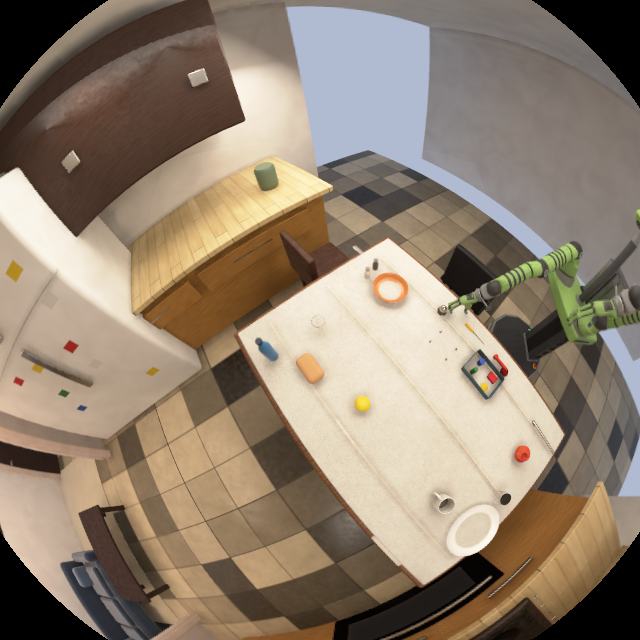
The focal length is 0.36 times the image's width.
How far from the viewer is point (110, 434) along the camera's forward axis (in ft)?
5.593

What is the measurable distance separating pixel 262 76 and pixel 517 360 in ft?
11.027

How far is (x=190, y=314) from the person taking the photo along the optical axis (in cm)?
174.4

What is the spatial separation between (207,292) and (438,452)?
1.874 metres

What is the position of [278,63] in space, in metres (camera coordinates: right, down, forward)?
(-0.385, -2.378, 1.156)

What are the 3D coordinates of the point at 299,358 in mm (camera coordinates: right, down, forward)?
(-98, 183, 1088)

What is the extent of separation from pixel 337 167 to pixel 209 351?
354.3cm

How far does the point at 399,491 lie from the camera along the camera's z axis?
777 mm

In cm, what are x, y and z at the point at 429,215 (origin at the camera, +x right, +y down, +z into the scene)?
(144.6, -138.0, 260.6)

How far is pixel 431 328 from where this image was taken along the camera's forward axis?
43.47 inches

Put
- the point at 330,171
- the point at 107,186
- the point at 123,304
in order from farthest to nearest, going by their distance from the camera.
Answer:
the point at 330,171 → the point at 123,304 → the point at 107,186

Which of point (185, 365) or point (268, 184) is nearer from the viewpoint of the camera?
point (268, 184)

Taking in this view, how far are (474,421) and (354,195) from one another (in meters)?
3.086

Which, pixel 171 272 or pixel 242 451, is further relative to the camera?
pixel 242 451

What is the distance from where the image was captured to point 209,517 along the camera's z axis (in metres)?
1.360

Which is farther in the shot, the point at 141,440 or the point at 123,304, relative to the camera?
the point at 141,440

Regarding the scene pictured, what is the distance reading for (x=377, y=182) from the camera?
3.068 m

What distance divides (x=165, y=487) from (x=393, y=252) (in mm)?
2879

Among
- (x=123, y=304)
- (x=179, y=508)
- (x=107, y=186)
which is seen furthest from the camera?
(x=179, y=508)

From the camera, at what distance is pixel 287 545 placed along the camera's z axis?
48.15 inches

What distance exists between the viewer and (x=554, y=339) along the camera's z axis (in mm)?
1070

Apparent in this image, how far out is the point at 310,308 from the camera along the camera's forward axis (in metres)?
1.250

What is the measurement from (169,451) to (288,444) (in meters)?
1.261
